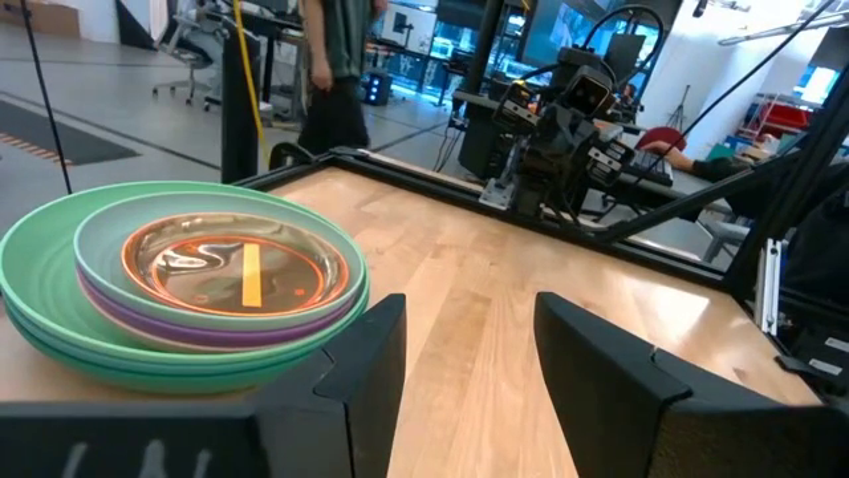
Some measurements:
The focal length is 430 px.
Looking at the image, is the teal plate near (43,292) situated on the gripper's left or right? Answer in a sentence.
With respect to the fingers, the teal plate near (43,292) is located on the left.
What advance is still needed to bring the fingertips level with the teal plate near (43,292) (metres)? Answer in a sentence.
The gripper's remaining advance to be level with the teal plate near (43,292) is 0.133 m.
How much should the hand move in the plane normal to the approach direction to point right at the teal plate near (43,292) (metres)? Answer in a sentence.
In the gripper's frame, pointing the fingers straight at the teal plate near (43,292) calls for a shift of 0.242 m left and 0.060 m down.
